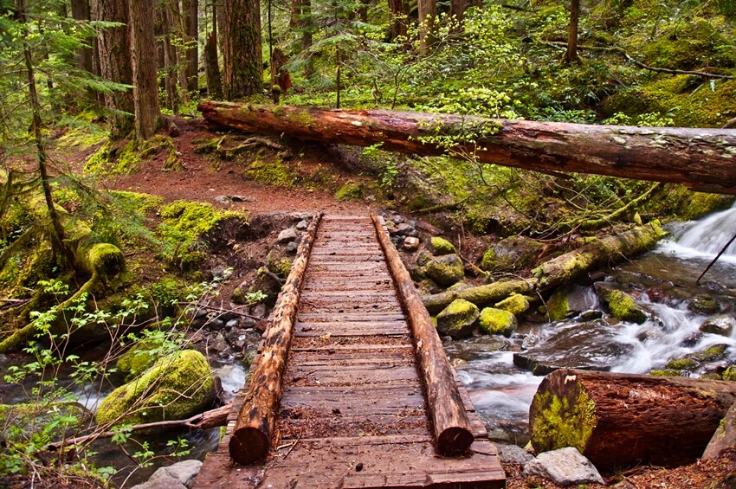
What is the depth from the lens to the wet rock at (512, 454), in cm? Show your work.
Edges: (497, 452), (534, 457)
Physical span across the view: about 33.2 cm
Apparent span = sqrt((534 - 497)^2 + (457 - 452)^2) = 37 px
Focal length: about 450 px
Distance from the camera = focal length * physical span / apparent span = 450 * 33.2 / 37 = 403.8 cm
